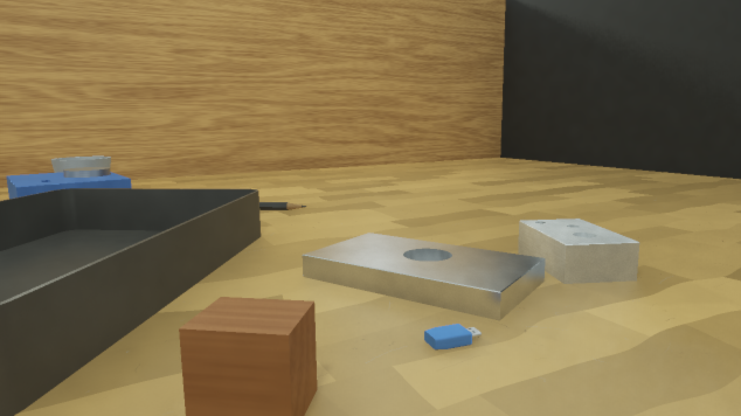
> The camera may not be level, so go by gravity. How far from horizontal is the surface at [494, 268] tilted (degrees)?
0
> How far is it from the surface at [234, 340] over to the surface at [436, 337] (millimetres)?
107
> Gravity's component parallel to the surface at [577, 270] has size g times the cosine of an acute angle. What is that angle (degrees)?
0
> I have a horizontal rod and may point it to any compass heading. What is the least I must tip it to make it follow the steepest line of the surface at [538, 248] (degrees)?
90
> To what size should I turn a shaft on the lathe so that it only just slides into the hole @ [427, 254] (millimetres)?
34
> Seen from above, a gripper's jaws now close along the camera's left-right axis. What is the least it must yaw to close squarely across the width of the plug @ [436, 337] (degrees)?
70
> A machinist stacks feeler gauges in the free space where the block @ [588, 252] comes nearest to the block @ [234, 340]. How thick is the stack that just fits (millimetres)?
200
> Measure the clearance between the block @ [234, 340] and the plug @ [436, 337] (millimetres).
63
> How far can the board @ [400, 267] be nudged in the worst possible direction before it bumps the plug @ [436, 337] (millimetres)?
25
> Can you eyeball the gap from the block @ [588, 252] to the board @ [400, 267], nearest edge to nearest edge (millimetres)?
11
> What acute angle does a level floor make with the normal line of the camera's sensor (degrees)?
10
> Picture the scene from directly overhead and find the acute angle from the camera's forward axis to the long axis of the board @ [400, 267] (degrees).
55
